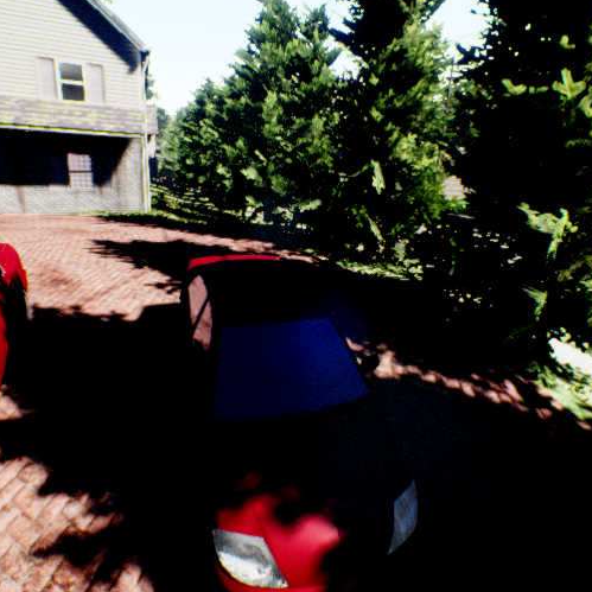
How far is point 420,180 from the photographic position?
32.3ft

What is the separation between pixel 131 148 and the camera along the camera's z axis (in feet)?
53.9

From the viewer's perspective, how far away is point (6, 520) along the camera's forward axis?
3.57 m

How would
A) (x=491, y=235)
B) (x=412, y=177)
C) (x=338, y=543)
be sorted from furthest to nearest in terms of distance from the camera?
1. (x=412, y=177)
2. (x=491, y=235)
3. (x=338, y=543)

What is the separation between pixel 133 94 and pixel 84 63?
1993 mm

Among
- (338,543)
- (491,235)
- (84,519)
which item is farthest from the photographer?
(491,235)

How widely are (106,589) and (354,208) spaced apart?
876 centimetres

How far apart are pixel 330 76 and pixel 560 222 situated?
1257 centimetres

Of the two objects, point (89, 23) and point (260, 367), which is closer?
point (260, 367)

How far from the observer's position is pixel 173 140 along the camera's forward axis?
225 feet

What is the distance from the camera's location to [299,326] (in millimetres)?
4205

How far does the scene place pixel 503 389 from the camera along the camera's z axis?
6046mm

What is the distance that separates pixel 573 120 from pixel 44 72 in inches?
702

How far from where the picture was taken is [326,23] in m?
14.4

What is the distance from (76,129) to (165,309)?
11838 mm

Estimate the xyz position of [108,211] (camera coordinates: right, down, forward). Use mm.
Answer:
(-8445, -3852, 16975)

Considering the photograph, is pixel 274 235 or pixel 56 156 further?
pixel 56 156

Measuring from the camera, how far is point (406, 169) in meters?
10.1

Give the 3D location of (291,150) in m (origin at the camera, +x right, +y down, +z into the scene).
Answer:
(-0.20, -6.19, 15.59)

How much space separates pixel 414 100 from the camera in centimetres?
963

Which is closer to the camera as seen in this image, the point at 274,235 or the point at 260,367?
the point at 260,367

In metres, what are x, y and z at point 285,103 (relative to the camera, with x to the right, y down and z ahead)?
(-0.44, -7.89, 14.99)

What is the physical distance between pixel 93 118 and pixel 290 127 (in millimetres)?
7997
